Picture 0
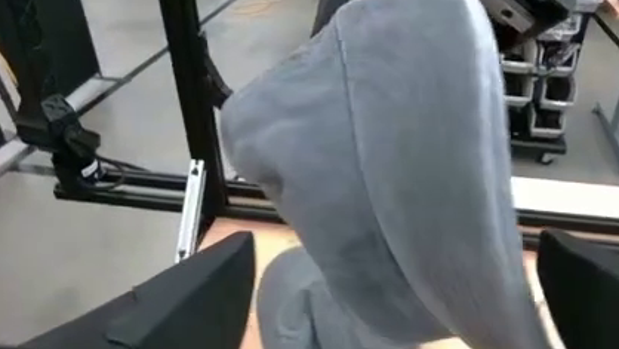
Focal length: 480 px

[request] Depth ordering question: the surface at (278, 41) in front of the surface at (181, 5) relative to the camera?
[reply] no
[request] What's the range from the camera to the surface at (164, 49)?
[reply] 3.70 m
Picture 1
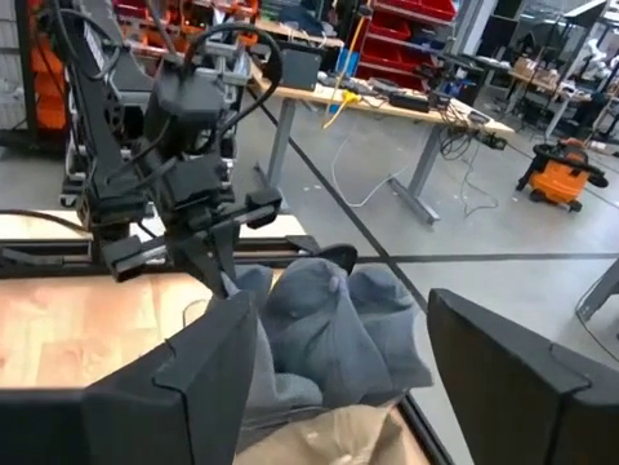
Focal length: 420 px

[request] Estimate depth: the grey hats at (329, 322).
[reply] 0.42 m
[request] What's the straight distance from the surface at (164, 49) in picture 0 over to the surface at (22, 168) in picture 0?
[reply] 1.55 m
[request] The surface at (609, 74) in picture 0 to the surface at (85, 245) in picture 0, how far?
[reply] 3.25 m
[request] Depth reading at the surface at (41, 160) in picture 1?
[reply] 2.42 m
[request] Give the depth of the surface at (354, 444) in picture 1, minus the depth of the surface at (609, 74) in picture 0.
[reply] -2.74 m
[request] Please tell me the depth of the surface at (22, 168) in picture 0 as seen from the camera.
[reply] 2.49 m
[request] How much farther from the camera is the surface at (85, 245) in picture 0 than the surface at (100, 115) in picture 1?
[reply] 1.41 m
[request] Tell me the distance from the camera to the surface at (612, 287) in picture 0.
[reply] 0.08 m
